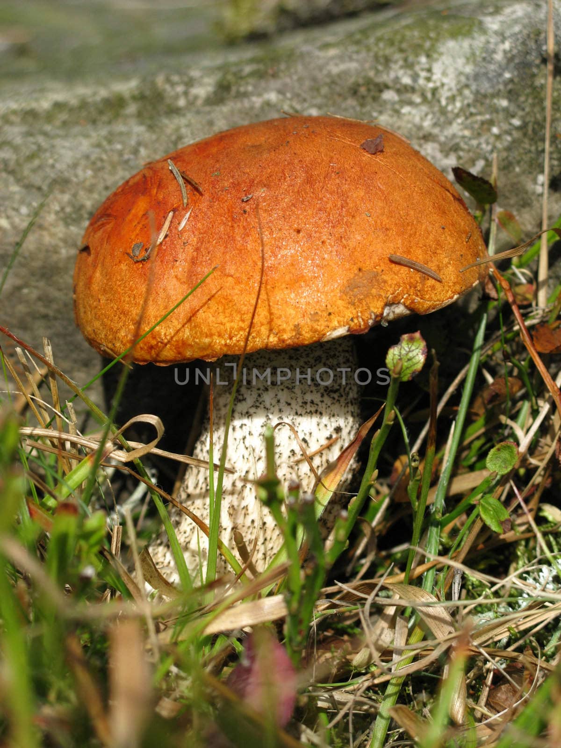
Operator: Find the bigger object: the mushroom seen at 276,280 or the white mushroom stem seen at 259,404.
Robot: the mushroom
Operator: What is the depth value of the dry grass blade seen at 112,449?
Robot: 18.3 cm
Operator: Is it the white mushroom stem seen at 259,404 or the mushroom seen at 276,280 that's closer to the camera?
Robot: the mushroom
